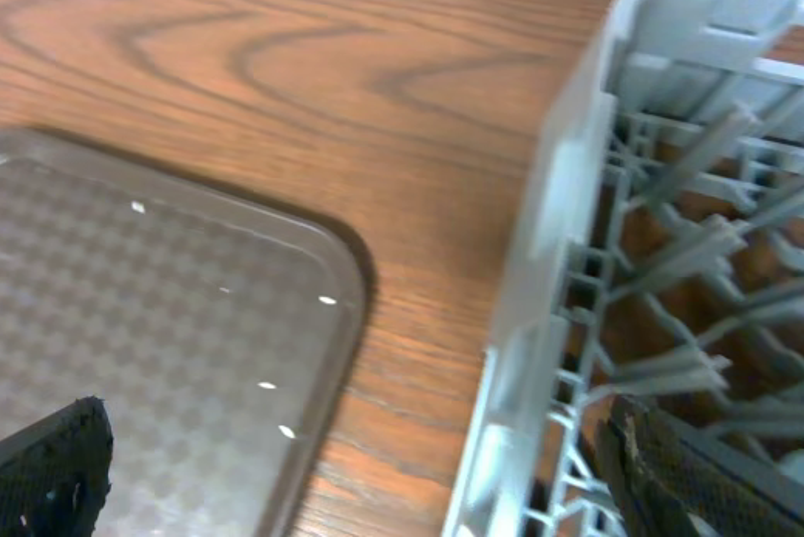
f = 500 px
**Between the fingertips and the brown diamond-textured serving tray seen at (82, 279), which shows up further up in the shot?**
The brown diamond-textured serving tray seen at (82, 279)

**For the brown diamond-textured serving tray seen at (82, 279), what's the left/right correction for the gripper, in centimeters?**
Left: 16.3 cm

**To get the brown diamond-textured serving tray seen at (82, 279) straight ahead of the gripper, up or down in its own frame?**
Down

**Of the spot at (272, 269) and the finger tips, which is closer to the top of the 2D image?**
The spot at (272, 269)

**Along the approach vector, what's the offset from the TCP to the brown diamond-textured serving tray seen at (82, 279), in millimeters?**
About 198 mm

